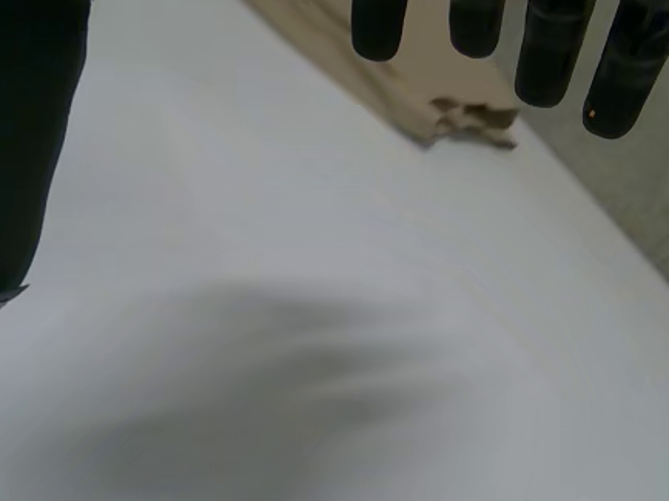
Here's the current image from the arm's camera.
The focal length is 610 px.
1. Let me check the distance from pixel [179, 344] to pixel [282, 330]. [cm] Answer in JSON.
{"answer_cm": 4.8}
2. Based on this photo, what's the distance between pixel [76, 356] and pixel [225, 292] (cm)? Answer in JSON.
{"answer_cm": 7.0}
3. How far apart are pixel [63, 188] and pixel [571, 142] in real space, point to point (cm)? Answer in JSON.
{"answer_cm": 62.1}
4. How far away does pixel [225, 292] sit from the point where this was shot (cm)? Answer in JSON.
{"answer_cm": 25.3}
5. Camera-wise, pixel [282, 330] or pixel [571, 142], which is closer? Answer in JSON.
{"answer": "pixel [282, 330]"}
